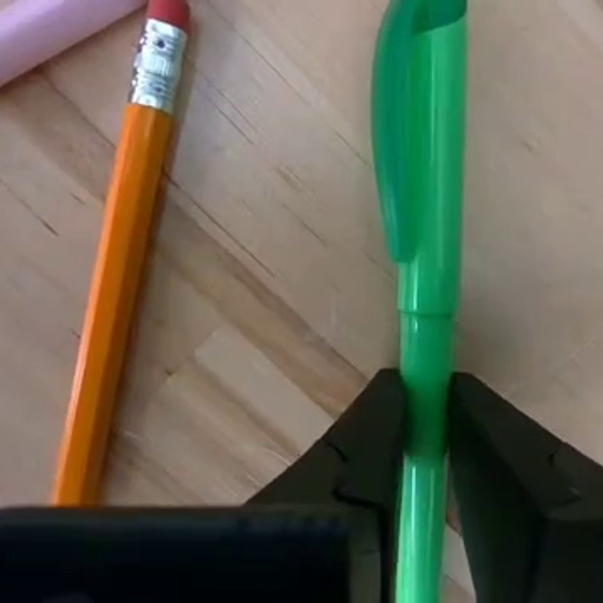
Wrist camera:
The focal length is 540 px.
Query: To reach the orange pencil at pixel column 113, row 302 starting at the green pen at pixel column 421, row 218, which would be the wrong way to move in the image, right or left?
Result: right
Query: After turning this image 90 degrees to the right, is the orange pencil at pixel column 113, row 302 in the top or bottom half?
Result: top
